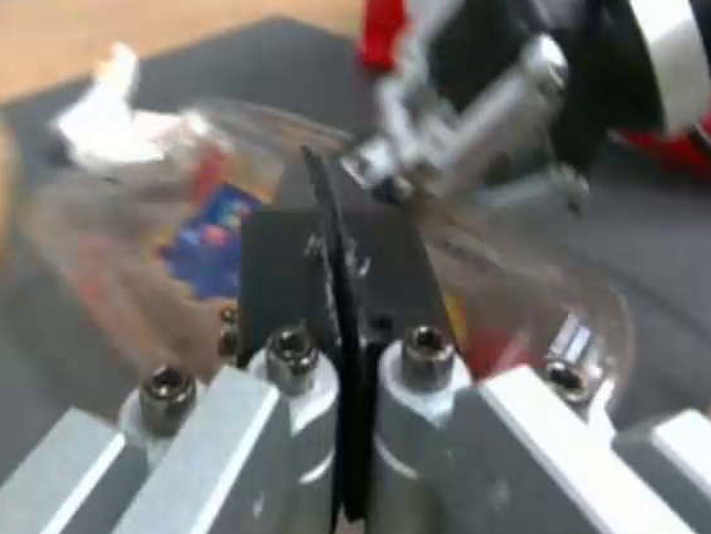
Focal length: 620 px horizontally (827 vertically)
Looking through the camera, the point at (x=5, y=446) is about 0.196 m away.
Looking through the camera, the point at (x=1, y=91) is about 0.405 m away.
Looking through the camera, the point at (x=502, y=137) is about 0.171 m away.
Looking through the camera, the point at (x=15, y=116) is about 0.376 m away.
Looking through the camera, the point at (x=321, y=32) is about 0.540 m away.
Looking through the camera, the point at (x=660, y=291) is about 0.301 m away.
